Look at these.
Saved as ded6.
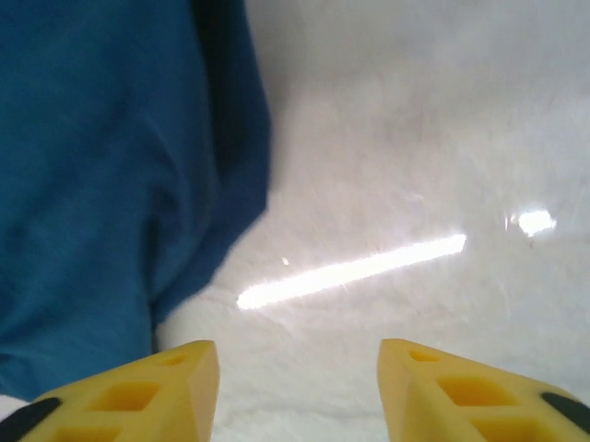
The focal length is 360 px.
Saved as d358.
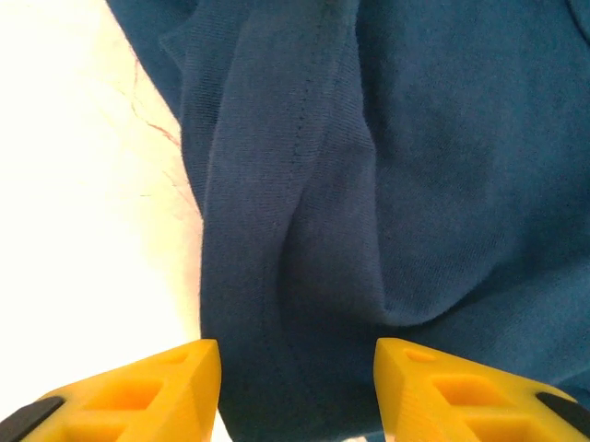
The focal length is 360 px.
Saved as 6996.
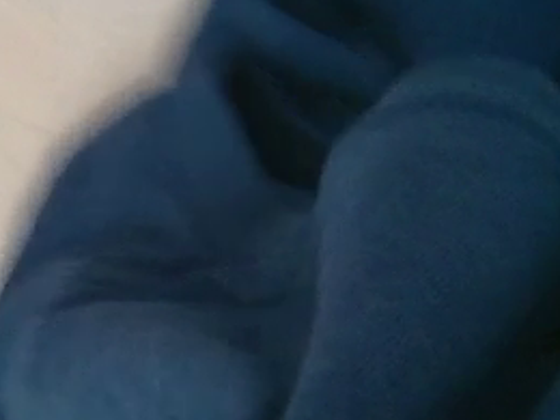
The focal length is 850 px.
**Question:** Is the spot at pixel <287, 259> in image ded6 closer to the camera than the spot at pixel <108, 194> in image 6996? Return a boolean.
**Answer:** true

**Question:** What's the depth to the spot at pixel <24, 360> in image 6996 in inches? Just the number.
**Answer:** 10.5

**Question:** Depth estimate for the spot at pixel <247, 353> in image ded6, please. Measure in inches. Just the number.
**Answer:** 8.6

